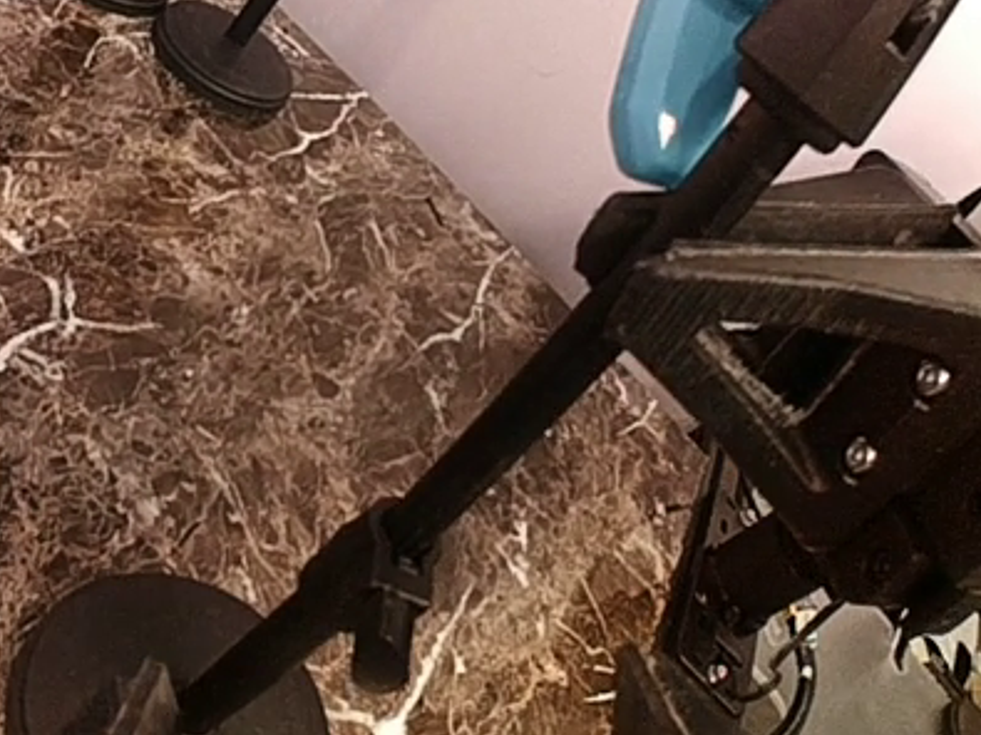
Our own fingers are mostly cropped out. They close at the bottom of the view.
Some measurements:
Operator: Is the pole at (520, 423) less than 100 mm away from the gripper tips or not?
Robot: yes
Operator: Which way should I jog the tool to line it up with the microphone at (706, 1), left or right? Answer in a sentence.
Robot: With respect to the fingers, the microphone at (706, 1) is located on the right.
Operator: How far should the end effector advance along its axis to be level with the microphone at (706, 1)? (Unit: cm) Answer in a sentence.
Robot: Along where the gripper points, the separation between its tips and the microphone at (706, 1) is 7.9 cm.
